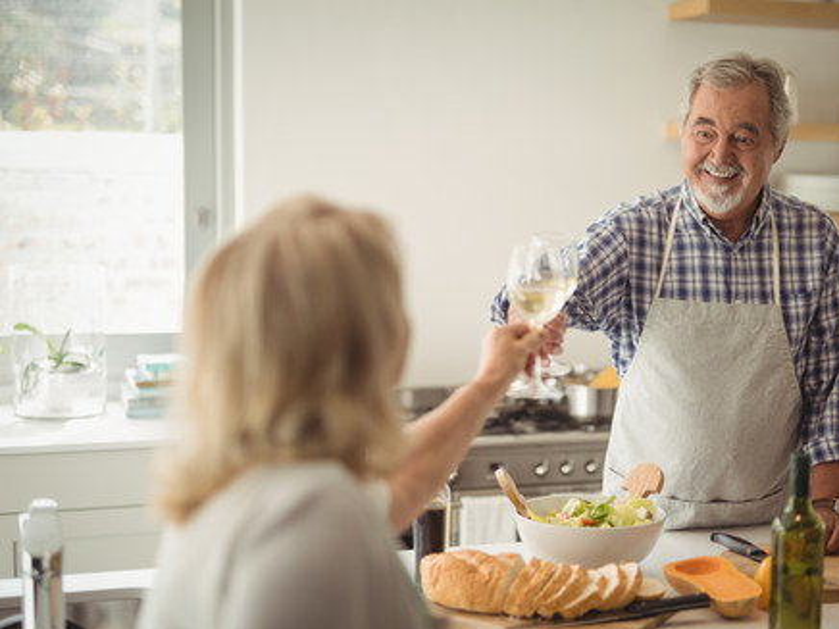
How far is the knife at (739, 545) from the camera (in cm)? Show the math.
Edge pixels: (710, 534), (767, 557)
Real span across the view ~ 10.5 cm
Apparent span = sqrt((767 - 710)**2 + (557 - 534)**2) = 61 px
Focal length ~ 1240 px
Distance = focal length * real span / apparent span = 1240 * 10.5 / 61 = 213.4 cm
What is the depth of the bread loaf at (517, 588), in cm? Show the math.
Edge pixels: (420, 578), (638, 595)
Real span across the view ~ 31.3 cm
Apparent span = sqrt((638 - 420)**2 + (595 - 578)**2) = 219 px
Distance = focal length * real span / apparent span = 1240 * 31.3 / 219 = 177.2 cm
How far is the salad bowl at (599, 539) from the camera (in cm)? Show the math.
Edge pixels: (514, 517), (658, 540)
Real span across the view ~ 22.7 cm
Apparent span = sqrt((658 - 514)**2 + (540 - 517)**2) = 146 px
Distance = focal length * real span / apparent span = 1240 * 22.7 / 146 = 192.8 cm
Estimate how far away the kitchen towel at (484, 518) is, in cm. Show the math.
Edge pixels: (458, 520), (515, 520)
Real span across the view ~ 15.7 cm
Apparent span = 515 - 458 = 57 px
Distance = focal length * real span / apparent span = 1240 * 15.7 / 57 = 341.5 cm
